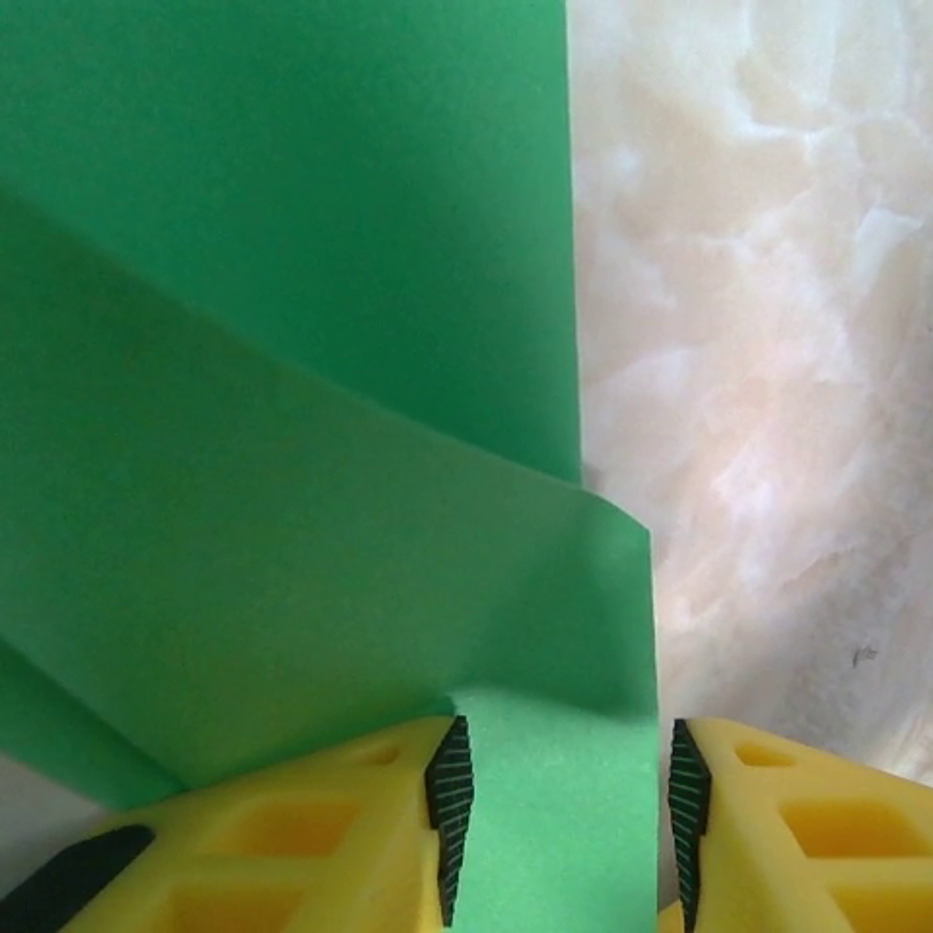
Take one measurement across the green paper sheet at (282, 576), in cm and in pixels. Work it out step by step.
Actual span ≈ 3.9 cm
Edge pixels: (175, 779), (374, 405)
Span in the image = √((374 − 175)² + (779 − 405)²) = 424 px
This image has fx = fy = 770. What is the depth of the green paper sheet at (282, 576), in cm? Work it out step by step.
Distance = focal length × actual span / span in the image = 770 × 3.9 / 424 = 7.1 cm
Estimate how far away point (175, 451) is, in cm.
6.0
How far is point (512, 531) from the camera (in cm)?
8.5
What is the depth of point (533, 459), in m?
0.085
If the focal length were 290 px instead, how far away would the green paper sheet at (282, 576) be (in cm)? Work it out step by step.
Distance = focal length × actual span / span in the image = 290 × 3.9 / 424 = 2.7 cm
